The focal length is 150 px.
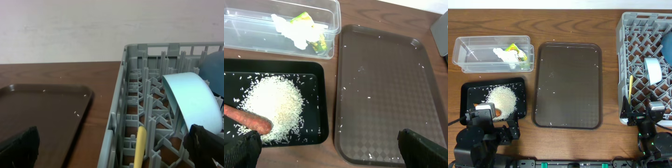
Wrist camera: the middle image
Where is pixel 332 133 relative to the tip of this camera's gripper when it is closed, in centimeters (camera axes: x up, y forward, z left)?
(-7.5, 24.0, 0.2)

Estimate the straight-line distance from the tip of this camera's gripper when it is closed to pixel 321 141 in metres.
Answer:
0.24

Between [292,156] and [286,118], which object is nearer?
[292,156]

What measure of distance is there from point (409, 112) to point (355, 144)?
177 millimetres

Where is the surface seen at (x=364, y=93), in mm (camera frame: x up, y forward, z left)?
(-24, 402, -75)

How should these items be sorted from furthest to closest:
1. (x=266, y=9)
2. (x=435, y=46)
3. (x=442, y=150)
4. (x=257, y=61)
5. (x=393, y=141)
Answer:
(x=435, y=46), (x=266, y=9), (x=393, y=141), (x=257, y=61), (x=442, y=150)

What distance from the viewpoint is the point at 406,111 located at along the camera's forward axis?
40.6 cm

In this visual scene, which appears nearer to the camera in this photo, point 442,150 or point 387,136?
point 442,150

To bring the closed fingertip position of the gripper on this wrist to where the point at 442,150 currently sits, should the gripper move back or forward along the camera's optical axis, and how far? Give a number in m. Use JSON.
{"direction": "back", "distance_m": 0.028}

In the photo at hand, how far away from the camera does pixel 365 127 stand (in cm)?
36.0

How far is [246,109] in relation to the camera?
313mm

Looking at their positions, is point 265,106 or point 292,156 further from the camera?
point 265,106

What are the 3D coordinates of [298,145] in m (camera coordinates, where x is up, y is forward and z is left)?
(-0.126, 0.306, 0.077)

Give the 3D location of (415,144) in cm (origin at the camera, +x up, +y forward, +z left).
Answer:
(-3.2, 8.1, -4.2)

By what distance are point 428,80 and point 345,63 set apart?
0.27 metres

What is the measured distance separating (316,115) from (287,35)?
197 mm

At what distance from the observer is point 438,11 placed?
0.67 metres

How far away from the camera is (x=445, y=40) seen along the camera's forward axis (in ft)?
1.75

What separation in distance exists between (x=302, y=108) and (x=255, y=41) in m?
0.20

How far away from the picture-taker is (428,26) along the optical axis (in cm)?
61.4

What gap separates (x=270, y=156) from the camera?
0.29 metres

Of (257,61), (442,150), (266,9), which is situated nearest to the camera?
(442,150)

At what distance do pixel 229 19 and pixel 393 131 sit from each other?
17.22 inches

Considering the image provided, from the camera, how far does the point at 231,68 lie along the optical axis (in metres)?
0.34

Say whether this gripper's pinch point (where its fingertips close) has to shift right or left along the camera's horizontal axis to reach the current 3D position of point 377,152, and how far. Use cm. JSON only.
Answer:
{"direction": "right", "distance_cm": 9.8}

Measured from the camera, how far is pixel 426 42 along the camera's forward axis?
56.3 cm

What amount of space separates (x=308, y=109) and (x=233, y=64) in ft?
0.65
